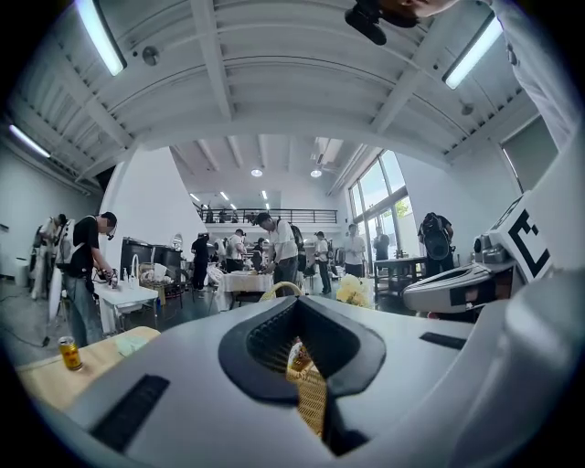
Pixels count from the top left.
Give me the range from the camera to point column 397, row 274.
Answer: 197.0 centimetres
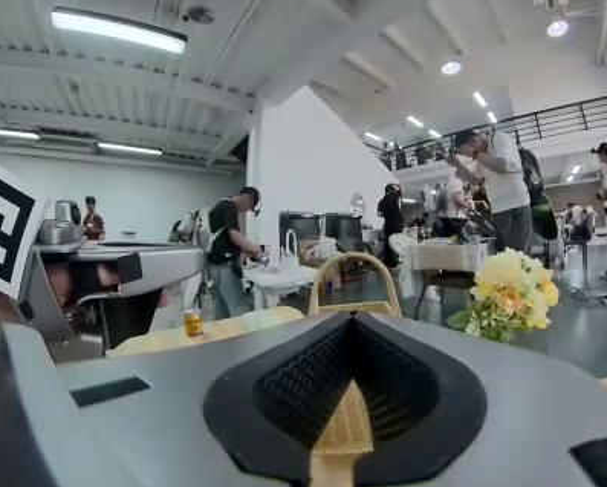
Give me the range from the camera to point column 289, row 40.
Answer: 163.1 centimetres
